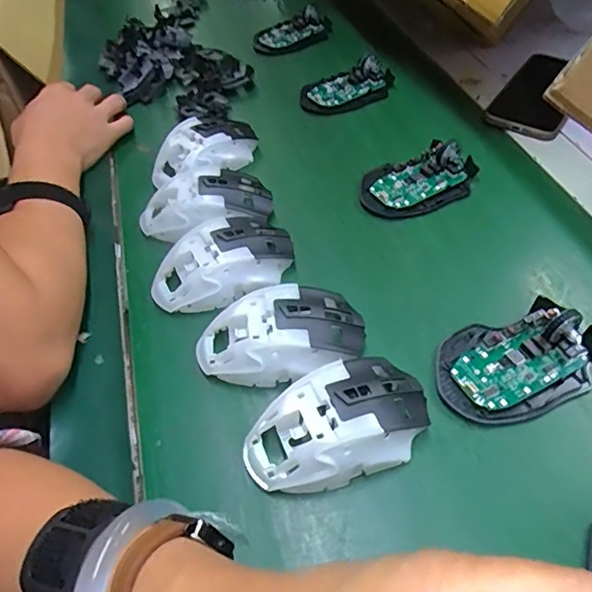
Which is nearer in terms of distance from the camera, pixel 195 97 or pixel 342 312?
pixel 342 312

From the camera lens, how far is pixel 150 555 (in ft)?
0.601

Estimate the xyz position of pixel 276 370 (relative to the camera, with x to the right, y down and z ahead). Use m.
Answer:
(-0.013, 0.049, 0.335)

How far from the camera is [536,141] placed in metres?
0.512

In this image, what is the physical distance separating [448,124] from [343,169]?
0.434 ft

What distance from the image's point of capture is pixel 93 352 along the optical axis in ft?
1.214

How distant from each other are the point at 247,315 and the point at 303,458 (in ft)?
0.345

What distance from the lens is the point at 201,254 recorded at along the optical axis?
0.387m

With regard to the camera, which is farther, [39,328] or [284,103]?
[284,103]

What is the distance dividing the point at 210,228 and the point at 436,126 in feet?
0.936

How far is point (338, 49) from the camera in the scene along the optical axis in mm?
646

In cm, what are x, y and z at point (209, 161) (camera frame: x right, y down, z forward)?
(-7.9, -12.4, 46.8)

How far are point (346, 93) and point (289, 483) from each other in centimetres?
43.8

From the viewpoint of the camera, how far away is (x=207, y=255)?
0.384 meters

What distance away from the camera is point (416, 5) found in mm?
658

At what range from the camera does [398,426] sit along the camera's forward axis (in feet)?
0.988

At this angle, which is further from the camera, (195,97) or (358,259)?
(195,97)

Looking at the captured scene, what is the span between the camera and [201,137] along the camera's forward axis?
18.79 inches

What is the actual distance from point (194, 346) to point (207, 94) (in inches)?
13.40

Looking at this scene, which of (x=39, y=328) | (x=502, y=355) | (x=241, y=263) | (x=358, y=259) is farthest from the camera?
(x=358, y=259)

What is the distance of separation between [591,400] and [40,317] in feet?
1.143

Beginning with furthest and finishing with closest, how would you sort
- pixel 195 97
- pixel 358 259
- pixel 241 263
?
pixel 195 97, pixel 358 259, pixel 241 263

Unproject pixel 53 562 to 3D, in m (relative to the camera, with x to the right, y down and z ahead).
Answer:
(-0.094, 0.103, 0.197)
